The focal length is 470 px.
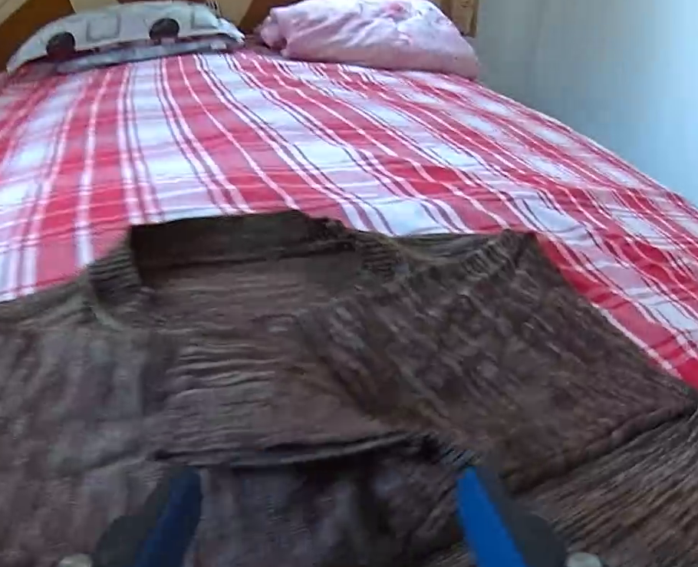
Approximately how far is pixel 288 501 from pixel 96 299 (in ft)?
0.520

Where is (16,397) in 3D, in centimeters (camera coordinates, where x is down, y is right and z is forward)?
(4.5, -14.8, 16.5)

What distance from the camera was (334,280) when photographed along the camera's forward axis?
30.4cm

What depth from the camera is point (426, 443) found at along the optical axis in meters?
0.188

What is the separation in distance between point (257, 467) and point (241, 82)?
0.817 metres

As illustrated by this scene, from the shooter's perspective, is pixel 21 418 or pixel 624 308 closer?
pixel 21 418

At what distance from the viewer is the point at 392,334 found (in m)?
0.260

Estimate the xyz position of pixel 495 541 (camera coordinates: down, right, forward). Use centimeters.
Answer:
(5.4, 3.2, 8.6)

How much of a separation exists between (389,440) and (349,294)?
0.125 m

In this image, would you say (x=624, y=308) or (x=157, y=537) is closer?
(x=157, y=537)

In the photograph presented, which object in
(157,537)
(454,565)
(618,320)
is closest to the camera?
(157,537)

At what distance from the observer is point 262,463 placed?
6.36 inches

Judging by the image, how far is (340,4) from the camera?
1.205 m

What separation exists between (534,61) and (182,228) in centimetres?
209.1

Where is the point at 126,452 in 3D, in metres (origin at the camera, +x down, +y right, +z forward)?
(0.064, -0.087, 0.160)

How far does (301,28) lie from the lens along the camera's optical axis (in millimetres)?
1160

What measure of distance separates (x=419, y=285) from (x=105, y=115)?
1.896ft

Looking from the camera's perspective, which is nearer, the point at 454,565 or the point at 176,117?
the point at 454,565

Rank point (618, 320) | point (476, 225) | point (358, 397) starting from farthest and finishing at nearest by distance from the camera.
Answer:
point (476, 225), point (618, 320), point (358, 397)

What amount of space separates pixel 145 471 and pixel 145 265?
0.493 ft

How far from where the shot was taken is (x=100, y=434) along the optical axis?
16.5 cm

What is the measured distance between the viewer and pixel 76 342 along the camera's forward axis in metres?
0.198

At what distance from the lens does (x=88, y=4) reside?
116.2cm
